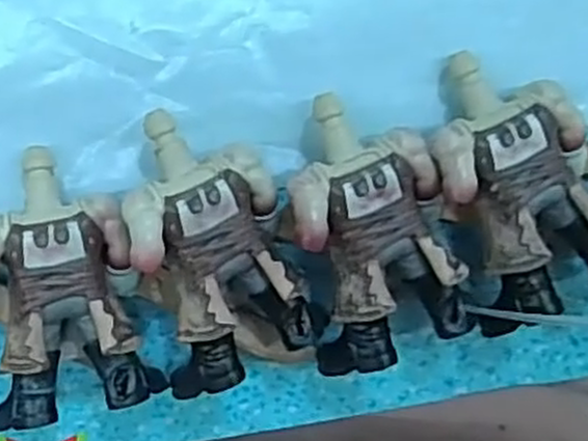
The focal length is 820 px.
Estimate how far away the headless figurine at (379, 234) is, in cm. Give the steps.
Edges: (328, 92), (377, 372)
Physical span ≈ 6.4 cm
Span in pixels = √((377 − 328)² + (372 − 92)²) = 284 px
Distance from the camera = focal length × physical span ÷ span in pixels = 820 × 6.4 ÷ 284 = 18.5 cm
